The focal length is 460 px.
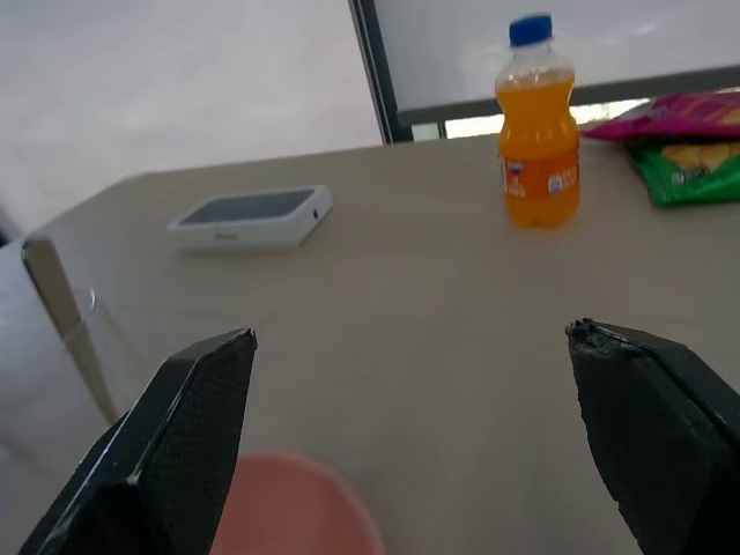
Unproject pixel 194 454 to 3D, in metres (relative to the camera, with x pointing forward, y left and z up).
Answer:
(0.069, 0.026, -0.027)

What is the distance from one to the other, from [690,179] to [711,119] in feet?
0.210

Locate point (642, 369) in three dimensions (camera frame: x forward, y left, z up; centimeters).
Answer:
(7.2, -4.4, -1.5)

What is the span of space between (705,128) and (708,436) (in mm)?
422

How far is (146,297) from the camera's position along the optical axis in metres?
0.475

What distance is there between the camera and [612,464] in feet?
0.268

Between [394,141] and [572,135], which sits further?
[394,141]

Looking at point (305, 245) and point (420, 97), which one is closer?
point (305, 245)

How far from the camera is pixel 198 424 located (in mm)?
71

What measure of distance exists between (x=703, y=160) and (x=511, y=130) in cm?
16.3

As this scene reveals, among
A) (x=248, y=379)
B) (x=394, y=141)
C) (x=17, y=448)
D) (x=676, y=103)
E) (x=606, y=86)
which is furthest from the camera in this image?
(x=394, y=141)

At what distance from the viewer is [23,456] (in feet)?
1.055

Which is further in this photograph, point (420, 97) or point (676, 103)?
point (420, 97)

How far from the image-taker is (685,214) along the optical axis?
36.2 centimetres

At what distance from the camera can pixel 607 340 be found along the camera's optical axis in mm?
86

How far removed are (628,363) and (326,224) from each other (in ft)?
1.446

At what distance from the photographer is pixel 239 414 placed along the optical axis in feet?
0.299

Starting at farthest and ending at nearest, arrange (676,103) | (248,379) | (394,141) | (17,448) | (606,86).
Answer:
(394,141) > (606,86) > (676,103) > (17,448) > (248,379)

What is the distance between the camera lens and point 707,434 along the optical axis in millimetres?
60

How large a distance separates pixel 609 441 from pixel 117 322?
1.523ft

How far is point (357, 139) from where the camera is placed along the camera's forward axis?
905mm

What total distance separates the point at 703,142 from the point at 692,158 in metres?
0.024

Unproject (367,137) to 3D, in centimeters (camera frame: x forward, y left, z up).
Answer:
(89.7, -0.4, 27.7)
